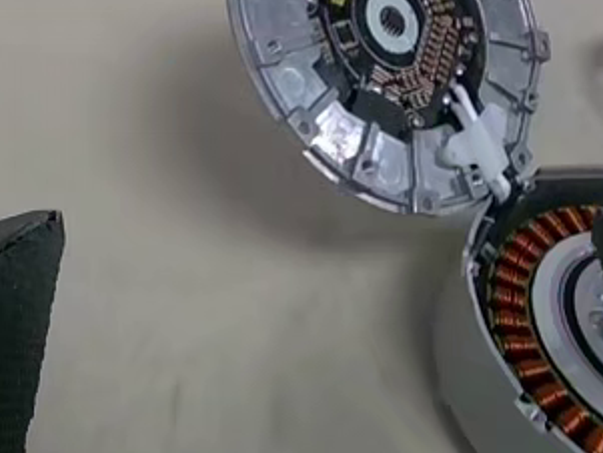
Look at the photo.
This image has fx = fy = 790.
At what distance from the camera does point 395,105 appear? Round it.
Approx. 17 centimetres.
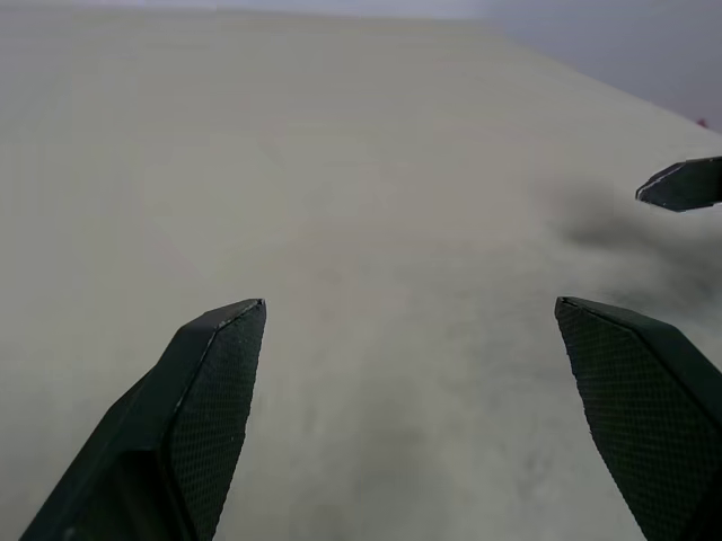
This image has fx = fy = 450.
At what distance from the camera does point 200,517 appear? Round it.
Approx. 7 centimetres.
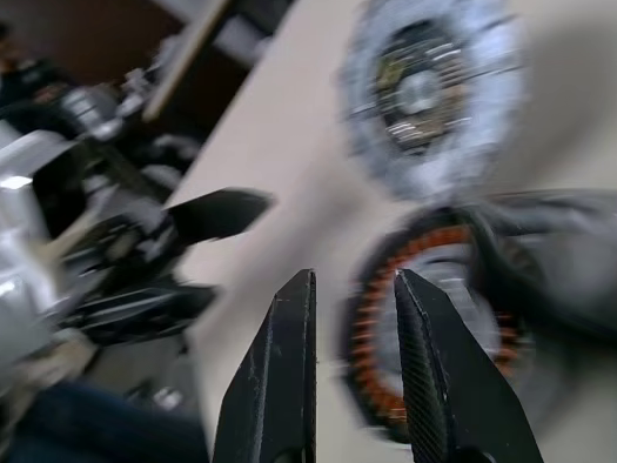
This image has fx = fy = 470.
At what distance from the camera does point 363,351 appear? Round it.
Approx. 16 centimetres.
